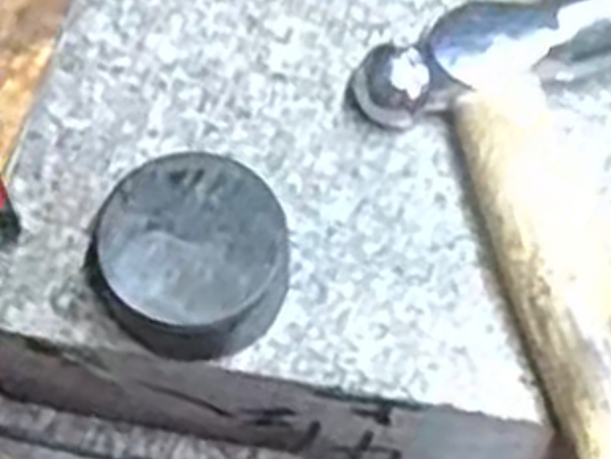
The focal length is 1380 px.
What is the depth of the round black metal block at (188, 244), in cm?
27.8
